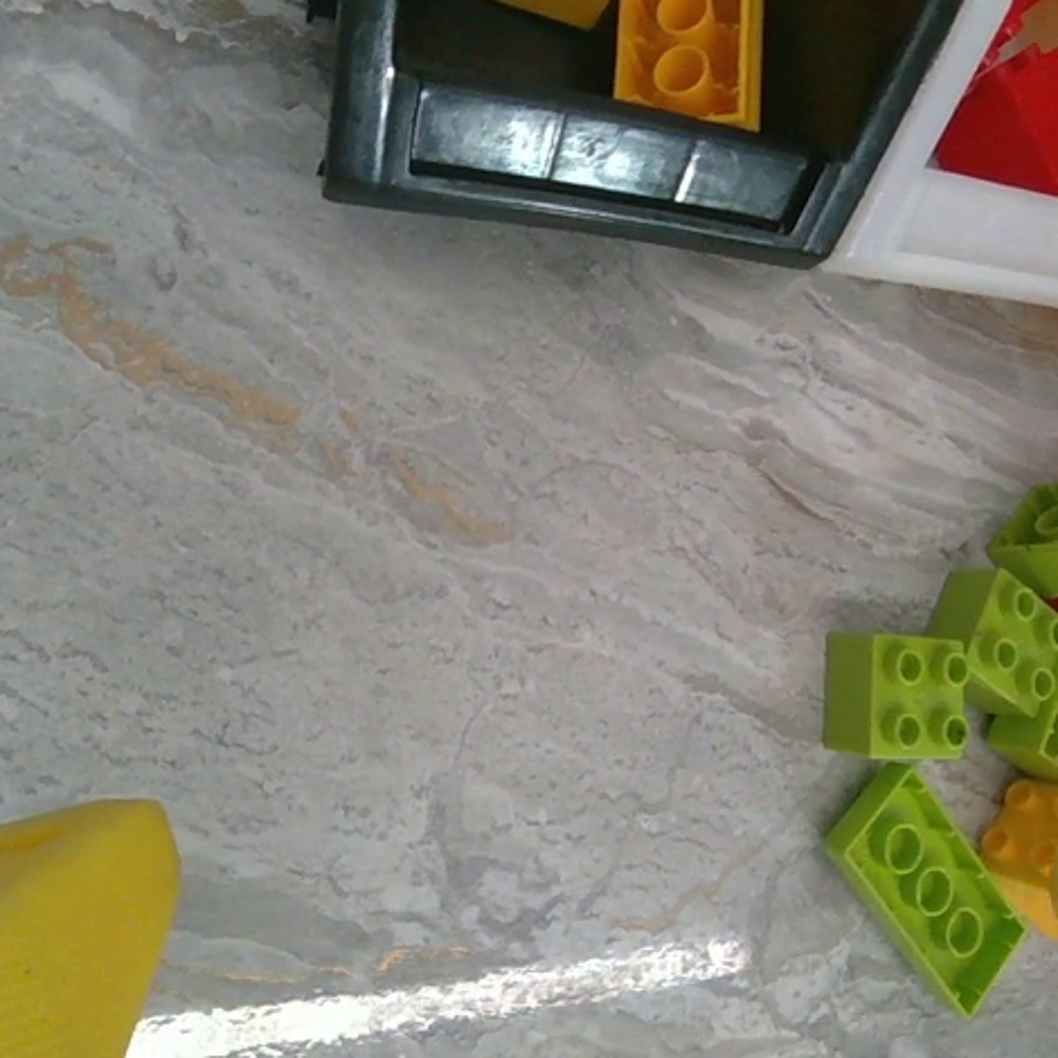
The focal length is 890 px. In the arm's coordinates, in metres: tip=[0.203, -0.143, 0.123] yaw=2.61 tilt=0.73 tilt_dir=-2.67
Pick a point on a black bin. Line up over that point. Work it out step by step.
Black bin: pixel (568, 158)
Spot straight below the gripper: (393, 746)
Gap right in the image ≈ 0.023 m
Gap up in the image ≈ 0.121 m
Image right, in the arm's axes = (cos(yaw), sin(yaw)) = (cos(2.61), sin(2.61)) = (-0.862, 0.507)
Image up, in the arm's axes = (-sin(yaw), cos(yaw)) = (-0.507, -0.862)
Move = gap right × image right + gap up × image up = 0.023 × (-0.862, 0.507) + 0.121 × (-0.507, -0.862) = (-0.081, -0.093) m
Target = tip + move = (0.203, -0.143) + (-0.081, -0.093) = (0.122, -0.236) m
Length of the move = √((-0.081)² + (-0.093)²) = 0.123 m
Lined up before moving (within 0.02 m)? 0.123 ≥ 0.02, so no
